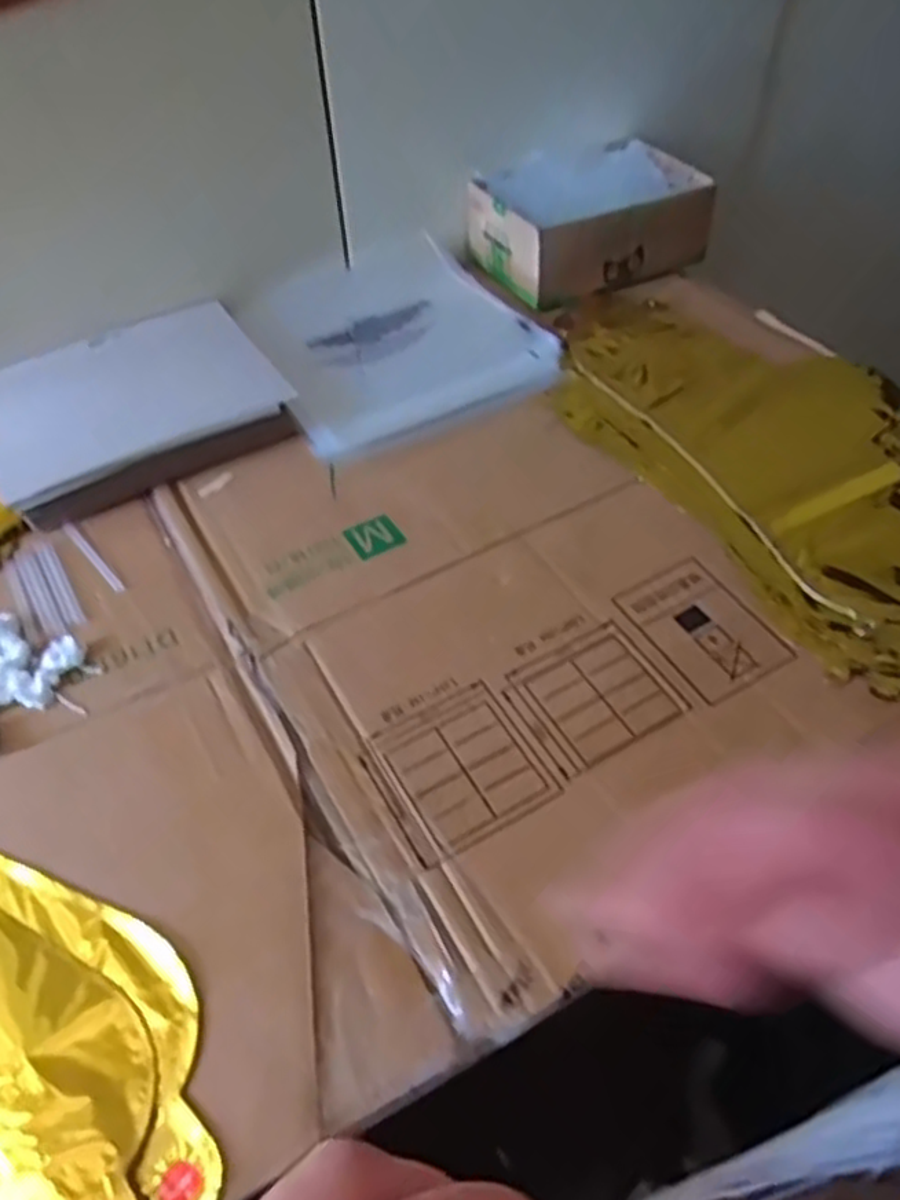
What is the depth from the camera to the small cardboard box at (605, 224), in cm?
75.4
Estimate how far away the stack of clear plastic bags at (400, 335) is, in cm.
69.7
